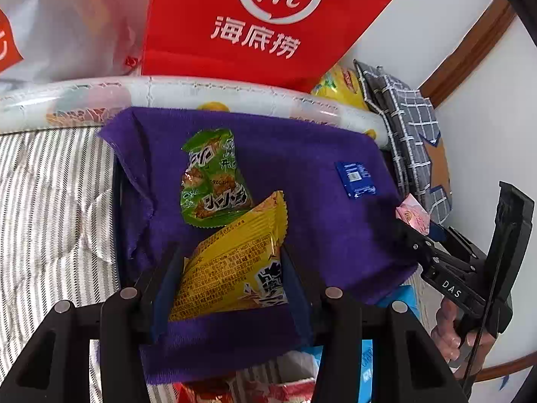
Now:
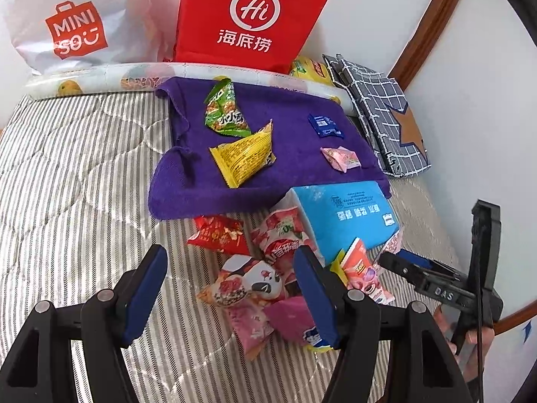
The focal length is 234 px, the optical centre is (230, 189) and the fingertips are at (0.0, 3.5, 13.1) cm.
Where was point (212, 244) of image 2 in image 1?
out of view
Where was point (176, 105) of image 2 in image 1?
[129, 172]
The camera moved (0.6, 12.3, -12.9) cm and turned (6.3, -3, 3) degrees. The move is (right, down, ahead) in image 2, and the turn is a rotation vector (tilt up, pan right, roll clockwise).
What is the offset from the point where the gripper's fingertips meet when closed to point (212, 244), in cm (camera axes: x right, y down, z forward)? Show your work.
Same point in image 1: out of view, so can't triangulate
Depth ~ 19.6 cm
Right of the camera = (x - centre x) * depth / focal length = (212 - 230) * 19.6 / 234 = -1.5 cm
Down from the camera = (y - centre y) * depth / focal length = (244 - 189) * 19.6 / 234 = 4.6 cm
Offset = (right, down, depth) - fingertips = (-1.5, 4.6, 19.6) - (0.0, 3.5, 13.1) = (-1.5, 1.1, 6.5) cm
Is that point where the fingertips would close? no
